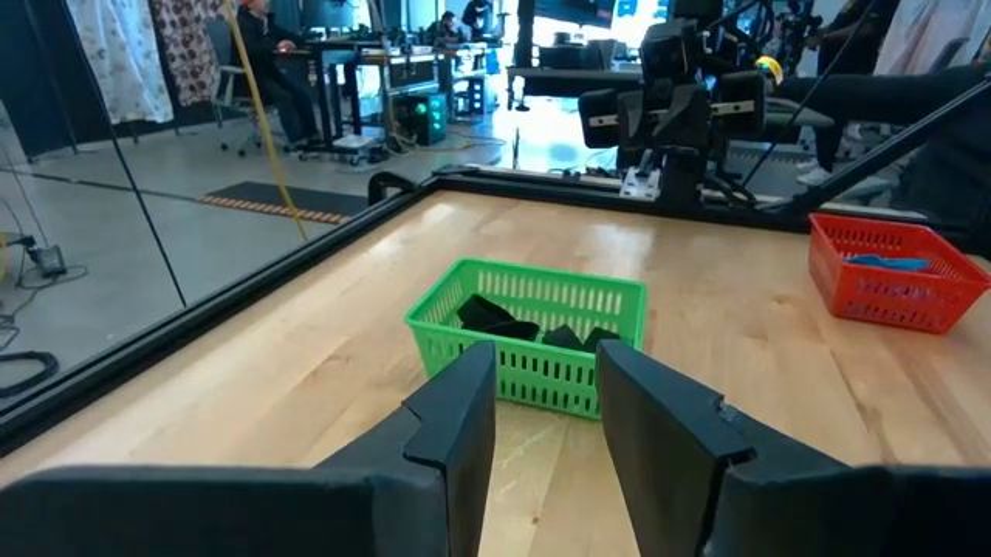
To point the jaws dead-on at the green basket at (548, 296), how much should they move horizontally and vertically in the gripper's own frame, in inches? To line the gripper up with the green basket at (548, 296) in its own frame, it should move 1.1in right and 3.5in down.
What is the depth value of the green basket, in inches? The estimated depth of the green basket from the camera is 15.7in.
